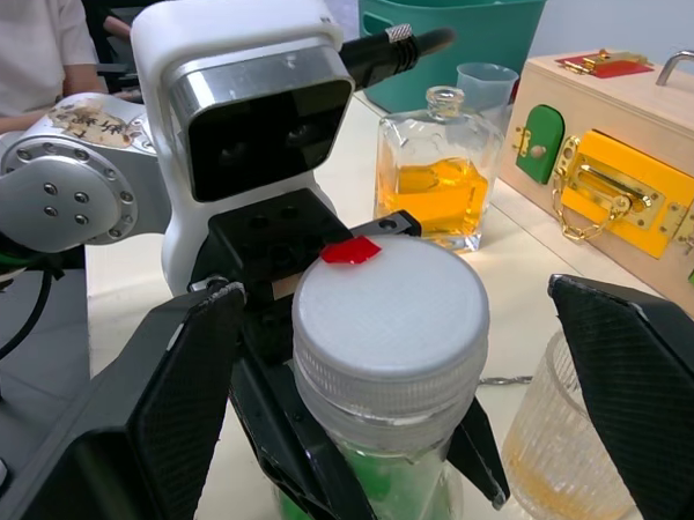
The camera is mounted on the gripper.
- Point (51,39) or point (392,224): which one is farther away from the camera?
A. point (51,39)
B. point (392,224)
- A
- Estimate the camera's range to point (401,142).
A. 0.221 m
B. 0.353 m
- B
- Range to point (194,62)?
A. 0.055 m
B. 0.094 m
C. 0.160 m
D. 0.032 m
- B
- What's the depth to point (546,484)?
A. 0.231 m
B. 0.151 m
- A
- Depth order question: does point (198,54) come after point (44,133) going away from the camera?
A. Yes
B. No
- B
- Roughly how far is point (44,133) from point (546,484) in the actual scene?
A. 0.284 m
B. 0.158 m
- A
